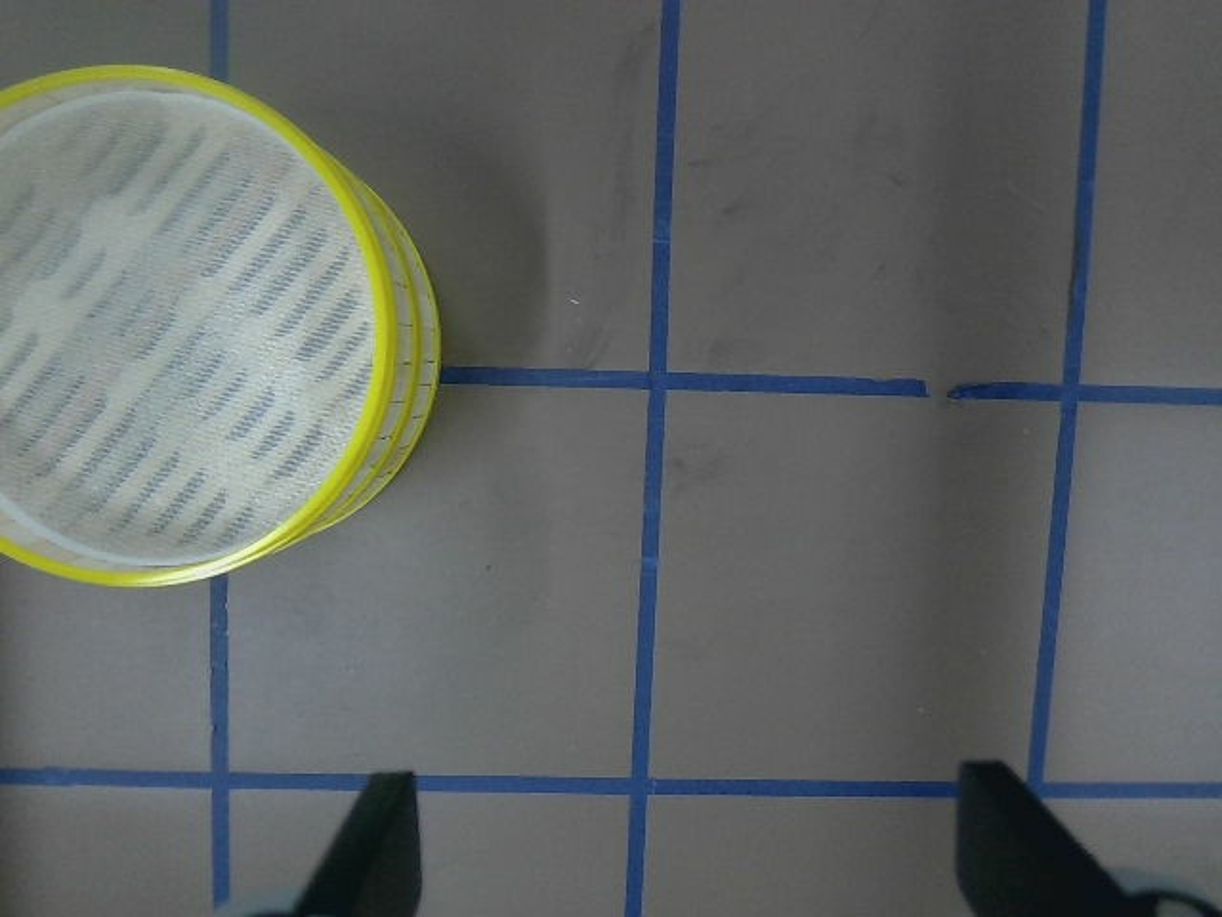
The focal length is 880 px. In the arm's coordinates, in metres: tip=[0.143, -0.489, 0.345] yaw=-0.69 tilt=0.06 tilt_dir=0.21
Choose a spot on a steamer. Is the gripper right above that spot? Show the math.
Steamer: at (405, 362)
Where the gripper would land: (618, 531)
Error right in the image ≈ -0.099 m
Error up in the image ≈ 0.092 m
Image right, in the arm's axes = (cos(yaw), sin(yaw)) = (cos(-0.69), sin(-0.69)) = (0.771, -0.637)
Image up, in the arm's axes = (-sin(yaw), cos(yaw)) = (0.637, 0.771)
Move = error right × image right + error up × image up = -0.099 × (0.771, -0.637) + 0.092 × (0.637, 0.771) = (-0.018, 0.134) m
Target = tip + move = (0.143, -0.489) + (-0.018, 0.134) = (0.125, -0.355) m
Length of the move = √((-0.018)² + 0.134²) = 0.135 m
Lined up (within 0.02 m)? 0.135 ≥ 0.02, so no
